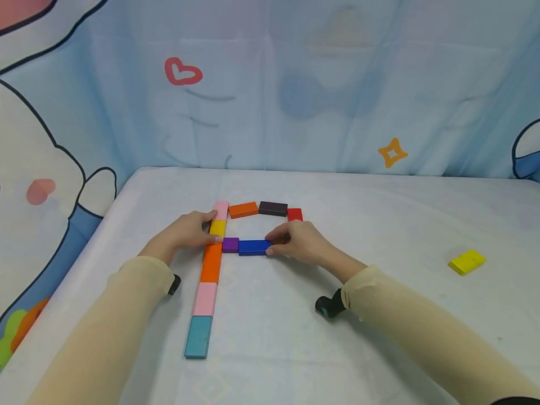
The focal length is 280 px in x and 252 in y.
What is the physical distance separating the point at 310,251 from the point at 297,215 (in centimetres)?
15.7

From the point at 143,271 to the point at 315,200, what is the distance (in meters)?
0.387

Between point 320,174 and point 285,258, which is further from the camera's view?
point 320,174

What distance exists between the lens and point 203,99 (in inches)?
22.52

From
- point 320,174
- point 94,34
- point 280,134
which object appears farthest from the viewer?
point 320,174

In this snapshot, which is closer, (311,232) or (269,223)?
(311,232)

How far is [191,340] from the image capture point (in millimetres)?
396

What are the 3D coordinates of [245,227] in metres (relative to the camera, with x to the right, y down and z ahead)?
(-0.049, 0.058, 0.562)

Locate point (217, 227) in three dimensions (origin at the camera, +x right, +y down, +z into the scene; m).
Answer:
(-0.108, 0.058, 0.561)

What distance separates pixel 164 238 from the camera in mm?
417

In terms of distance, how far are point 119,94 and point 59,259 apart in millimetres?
360

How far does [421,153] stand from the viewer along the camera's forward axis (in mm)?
656

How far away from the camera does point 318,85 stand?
531 mm

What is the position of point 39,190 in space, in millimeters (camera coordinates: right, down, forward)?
(-362, -20, 425)

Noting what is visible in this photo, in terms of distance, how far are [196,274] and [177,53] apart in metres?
0.441

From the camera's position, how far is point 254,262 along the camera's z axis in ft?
1.668

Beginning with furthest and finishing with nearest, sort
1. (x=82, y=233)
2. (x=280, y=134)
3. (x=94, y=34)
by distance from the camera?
(x=280, y=134) > (x=82, y=233) > (x=94, y=34)

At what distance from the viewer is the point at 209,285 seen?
18.24 inches

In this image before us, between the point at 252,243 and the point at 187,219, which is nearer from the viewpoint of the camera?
the point at 187,219

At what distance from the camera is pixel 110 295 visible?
307 mm

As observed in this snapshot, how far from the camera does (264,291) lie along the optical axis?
0.465 metres

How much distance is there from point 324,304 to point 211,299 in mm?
179

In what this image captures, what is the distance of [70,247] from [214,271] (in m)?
0.267
